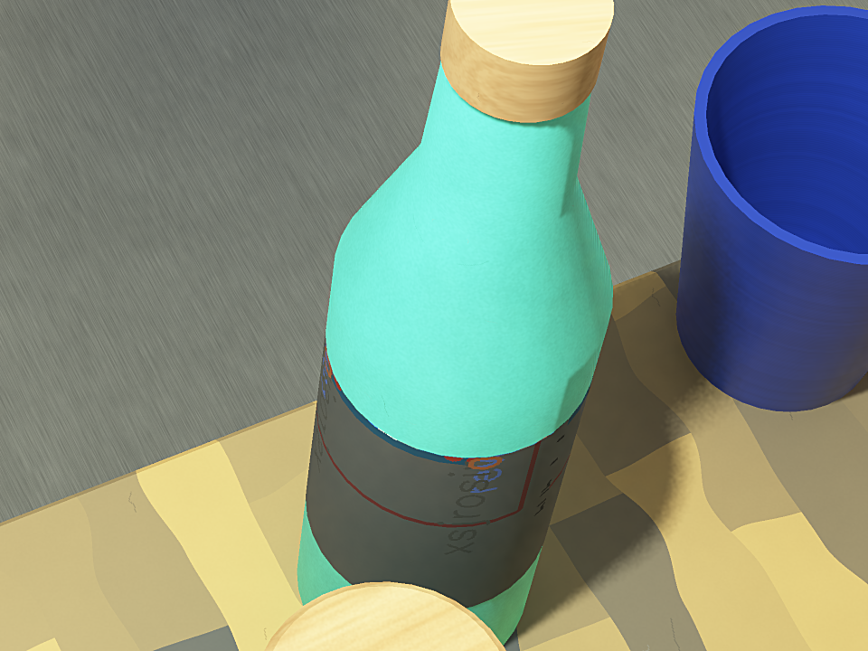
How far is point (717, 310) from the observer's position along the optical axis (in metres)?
0.658

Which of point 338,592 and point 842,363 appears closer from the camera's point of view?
point 338,592

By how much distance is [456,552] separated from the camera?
1.888 feet

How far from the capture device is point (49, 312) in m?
1.455

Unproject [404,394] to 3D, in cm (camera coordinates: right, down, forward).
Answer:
(-0.6, 1.4, 52.3)

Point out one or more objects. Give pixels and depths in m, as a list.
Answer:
- cup (804,178): 0.694 m

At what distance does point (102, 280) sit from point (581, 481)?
83.5 cm

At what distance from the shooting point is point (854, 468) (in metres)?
0.681

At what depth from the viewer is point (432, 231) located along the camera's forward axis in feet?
1.632

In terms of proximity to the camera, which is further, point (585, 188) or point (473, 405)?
point (585, 188)

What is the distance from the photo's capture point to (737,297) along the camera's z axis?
2.113ft

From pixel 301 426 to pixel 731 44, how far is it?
15.2 cm

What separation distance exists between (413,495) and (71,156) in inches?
39.13

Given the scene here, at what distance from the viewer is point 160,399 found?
143.1cm

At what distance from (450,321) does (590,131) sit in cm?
106.9

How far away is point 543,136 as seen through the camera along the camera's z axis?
46.9 centimetres

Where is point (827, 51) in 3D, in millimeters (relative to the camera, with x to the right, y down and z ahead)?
(103, -71, 657)

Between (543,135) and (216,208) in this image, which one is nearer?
(543,135)
